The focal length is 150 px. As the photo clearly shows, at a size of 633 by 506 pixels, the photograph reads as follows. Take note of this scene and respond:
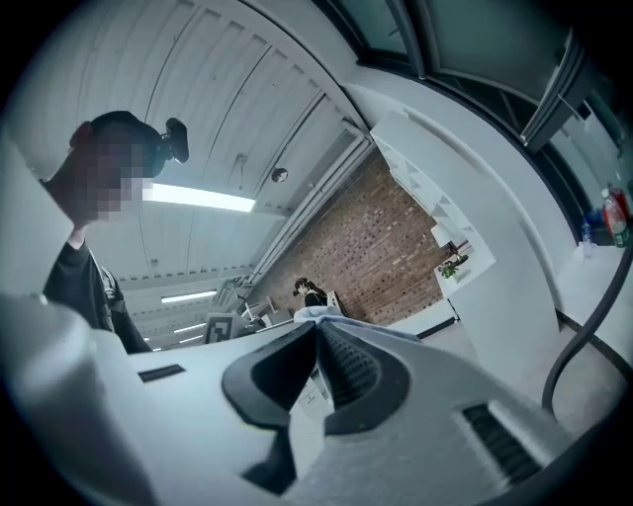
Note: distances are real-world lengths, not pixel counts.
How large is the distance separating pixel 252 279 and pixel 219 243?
1.349 meters

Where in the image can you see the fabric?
(316, 312)

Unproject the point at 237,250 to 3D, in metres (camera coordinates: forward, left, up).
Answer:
(2.919, 1.673, -0.059)

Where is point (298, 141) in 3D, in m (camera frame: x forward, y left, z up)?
(1.707, 0.253, 1.387)

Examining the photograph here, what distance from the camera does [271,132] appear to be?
56.46 inches

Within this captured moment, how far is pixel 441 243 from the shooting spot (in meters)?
1.034

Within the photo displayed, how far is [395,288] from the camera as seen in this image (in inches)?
73.51

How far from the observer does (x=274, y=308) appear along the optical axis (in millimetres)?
3498

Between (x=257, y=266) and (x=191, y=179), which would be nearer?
(x=191, y=179)

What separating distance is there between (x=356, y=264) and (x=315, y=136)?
6.300ft

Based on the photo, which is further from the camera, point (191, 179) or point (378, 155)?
point (378, 155)

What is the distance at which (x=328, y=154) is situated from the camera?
6.883ft

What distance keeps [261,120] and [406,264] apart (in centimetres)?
242.0

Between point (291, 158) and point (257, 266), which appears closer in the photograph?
point (291, 158)

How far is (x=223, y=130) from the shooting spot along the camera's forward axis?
3.708ft

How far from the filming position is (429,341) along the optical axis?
1.410 m

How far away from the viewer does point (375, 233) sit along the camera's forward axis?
2.021m

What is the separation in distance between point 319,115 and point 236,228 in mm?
2156
